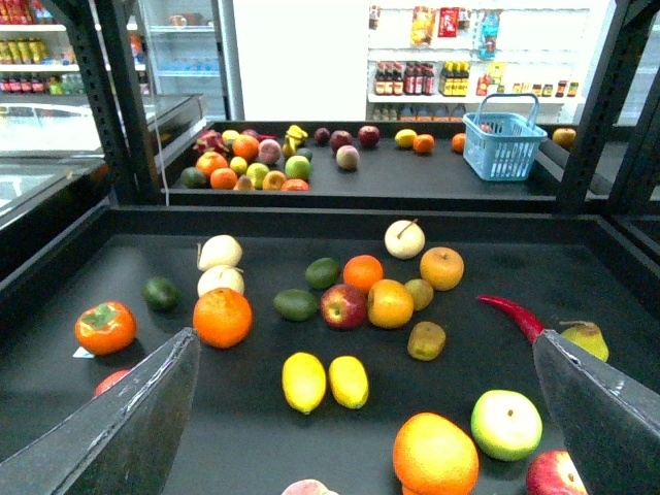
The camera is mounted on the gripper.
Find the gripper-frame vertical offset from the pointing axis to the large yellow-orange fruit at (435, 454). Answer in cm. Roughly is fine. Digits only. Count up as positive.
-34
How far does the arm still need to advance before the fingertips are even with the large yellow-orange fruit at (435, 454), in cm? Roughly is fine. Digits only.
20
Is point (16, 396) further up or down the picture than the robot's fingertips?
down
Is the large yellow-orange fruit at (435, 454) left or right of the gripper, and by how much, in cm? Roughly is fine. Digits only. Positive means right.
11
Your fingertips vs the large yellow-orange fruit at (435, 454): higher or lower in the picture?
higher
